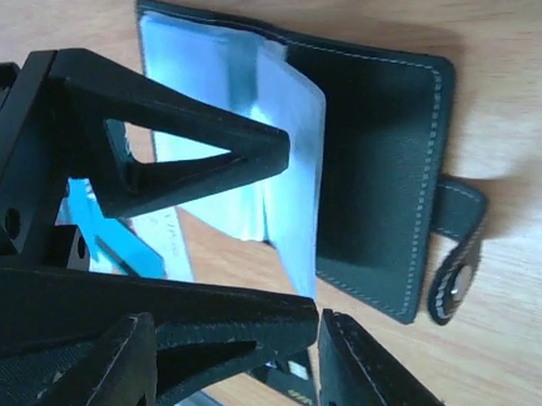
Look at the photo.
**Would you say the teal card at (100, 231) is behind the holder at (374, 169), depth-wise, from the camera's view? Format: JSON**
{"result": true}

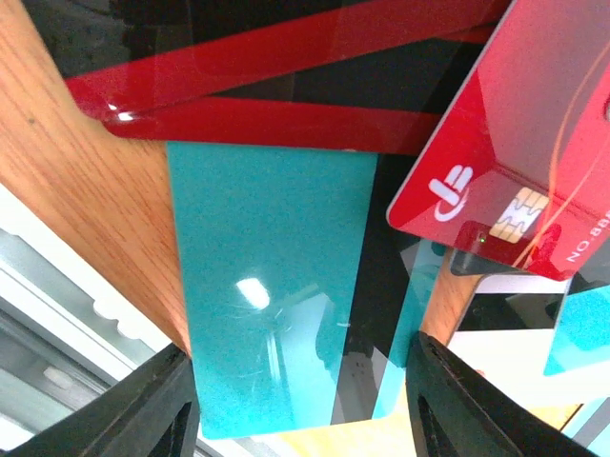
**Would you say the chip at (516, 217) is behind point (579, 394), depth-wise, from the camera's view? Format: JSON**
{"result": false}

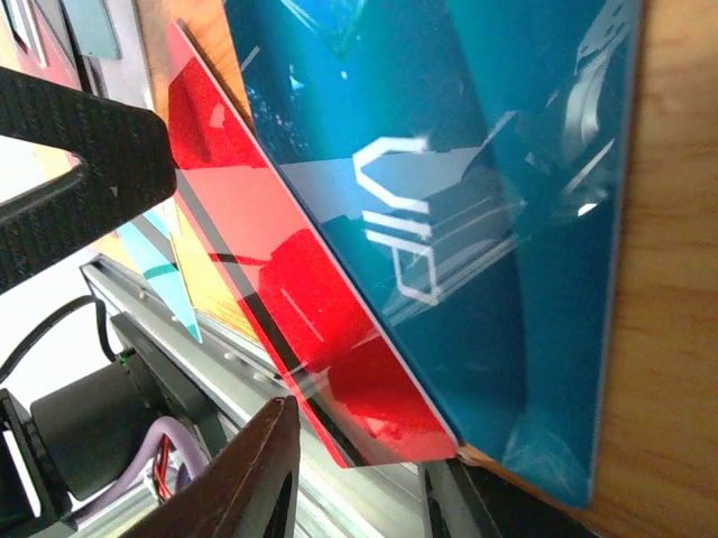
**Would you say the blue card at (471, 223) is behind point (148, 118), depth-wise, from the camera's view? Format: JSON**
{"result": false}

